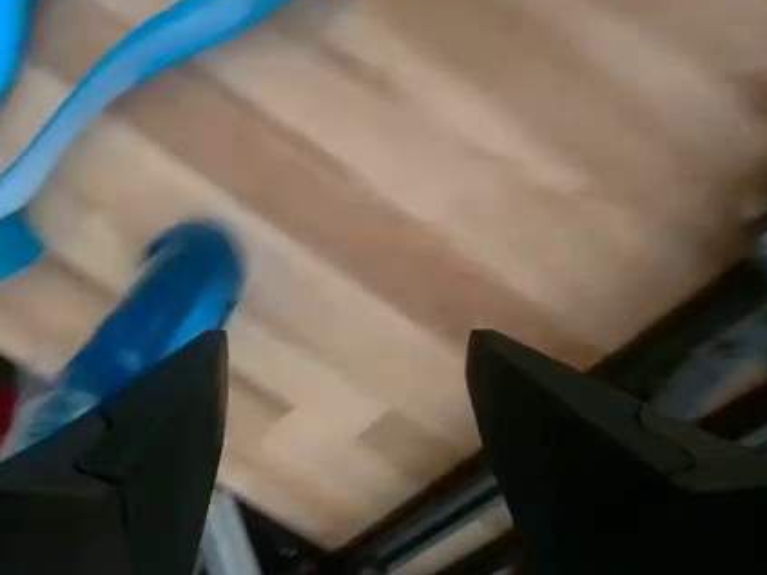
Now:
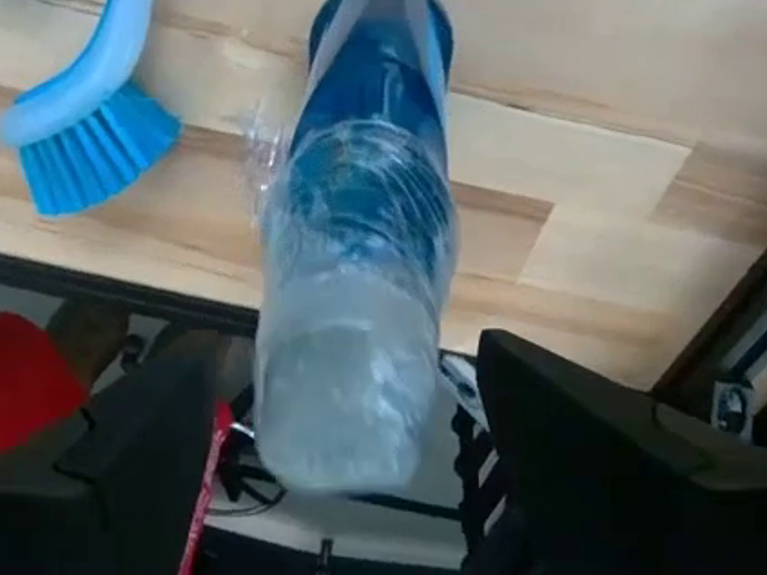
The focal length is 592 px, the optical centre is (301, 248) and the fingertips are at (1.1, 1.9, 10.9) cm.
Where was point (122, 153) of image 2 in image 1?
out of view
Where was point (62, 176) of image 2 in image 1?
out of view
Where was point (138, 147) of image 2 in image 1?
[1, 261]
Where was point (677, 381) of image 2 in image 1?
[349, 553]
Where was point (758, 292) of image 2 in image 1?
[410, 515]
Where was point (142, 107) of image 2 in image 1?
[15, 237]
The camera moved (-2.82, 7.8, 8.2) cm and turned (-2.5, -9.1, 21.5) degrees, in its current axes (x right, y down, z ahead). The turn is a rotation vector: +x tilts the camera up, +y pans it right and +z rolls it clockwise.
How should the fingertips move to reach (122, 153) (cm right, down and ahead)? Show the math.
Same point in image 1: out of view, so can't triangulate
Estimated depth ≈ 22.3 cm
Right of the camera = (x - centre x) × depth / focal length = (122 - 301) × 22.3 / 592 = -6.7 cm
Down from the camera = (y - centre y) × depth / focal length = (153 - 248) × 22.3 / 592 = -3.6 cm
Offset = (right, down, depth) - fingertips = (-6.7, -3.6, 22.3) - (1.1, 1.9, 10.9) = (-7.8, -5.5, 11.4) cm
Would the fingertips close on that exact spot? no
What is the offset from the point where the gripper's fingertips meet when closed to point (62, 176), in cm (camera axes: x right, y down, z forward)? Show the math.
Same point in image 1: out of view, so can't triangulate
Estimated depth ≈ 23.2 cm
Right of the camera = (x - centre x) × depth / focal length = (62 - 301) × 23.2 / 592 = -9.4 cm
Down from the camera = (y - centre y) × depth / focal length = (176 - 248) × 23.2 / 592 = -2.8 cm
Offset = (right, down, depth) - fingertips = (-9.4, -2.8, 23.2) - (1.1, 1.9, 10.9) = (-10.5, -4.7, 12.3) cm
Would the fingertips close on that exact spot? no
